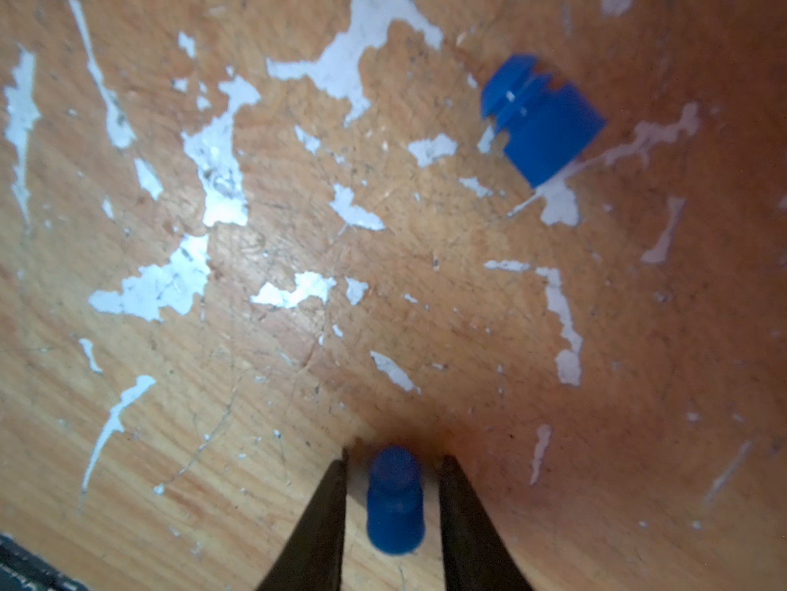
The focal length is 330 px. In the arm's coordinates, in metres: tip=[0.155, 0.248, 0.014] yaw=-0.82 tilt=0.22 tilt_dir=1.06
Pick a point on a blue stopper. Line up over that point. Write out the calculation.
Blue stopper: at (396, 493)
Going straight down, the gripper lands at: (396, 476)
Gap right in the image ≈ 0.001 m
Gap up in the image ≈ 0.004 m
Image right, in the arm's axes = (cos(yaw), sin(yaw)) = (cos(-0.82), sin(-0.82)) = (0.682, -0.731)
Image up, in the arm's axes = (-sin(yaw), cos(yaw)) = (0.731, 0.682)
Move = gap right × image right + gap up × image up = 0.001 × (0.682, -0.731) + 0.004 × (0.731, 0.682) = (0.004, 0.002) m
New position = tip + move = (0.155, 0.248) + (0.004, 0.002) = (0.159, 0.250) m
Distance to move = √(0.004² + 0.002²) = 0.004 m
Lined up before moving (within 0.02 m)? 0.004 < 0.02, so yes
